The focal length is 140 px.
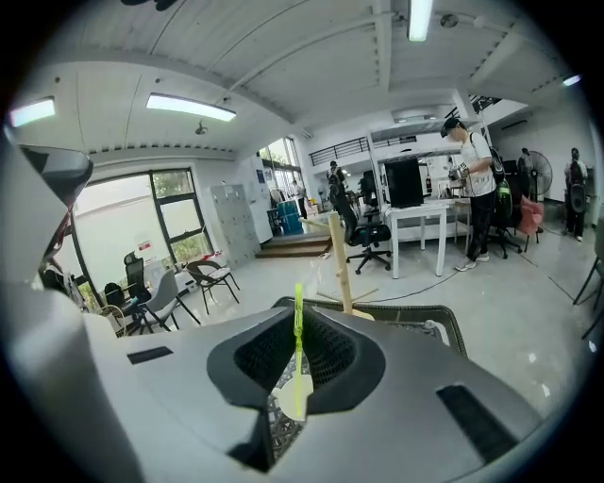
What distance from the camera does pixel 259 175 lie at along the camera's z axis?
165.84 inches

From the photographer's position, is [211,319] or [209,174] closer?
[211,319]

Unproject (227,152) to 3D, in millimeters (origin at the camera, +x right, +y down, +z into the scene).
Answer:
(-1930, -2212, 3086)

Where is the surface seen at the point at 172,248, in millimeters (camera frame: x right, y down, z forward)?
(-2626, 208, 2260)

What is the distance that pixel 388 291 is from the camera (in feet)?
4.09

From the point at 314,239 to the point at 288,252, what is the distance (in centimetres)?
60.4

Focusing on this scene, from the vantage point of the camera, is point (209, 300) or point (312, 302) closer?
point (312, 302)

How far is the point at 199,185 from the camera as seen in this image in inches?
102.98

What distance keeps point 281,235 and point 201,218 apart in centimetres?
205.7

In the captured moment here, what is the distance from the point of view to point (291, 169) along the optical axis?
5817 millimetres

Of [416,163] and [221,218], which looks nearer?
[416,163]

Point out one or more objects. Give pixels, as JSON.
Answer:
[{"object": "thin green star stick", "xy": [297, 351]}]

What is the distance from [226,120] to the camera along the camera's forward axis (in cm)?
153.3

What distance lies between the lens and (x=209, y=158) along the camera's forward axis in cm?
267.1

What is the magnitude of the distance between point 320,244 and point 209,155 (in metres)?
3.22

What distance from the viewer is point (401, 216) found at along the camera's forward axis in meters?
1.18

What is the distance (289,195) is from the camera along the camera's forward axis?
5678mm

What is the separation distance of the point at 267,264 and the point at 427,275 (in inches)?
99.83
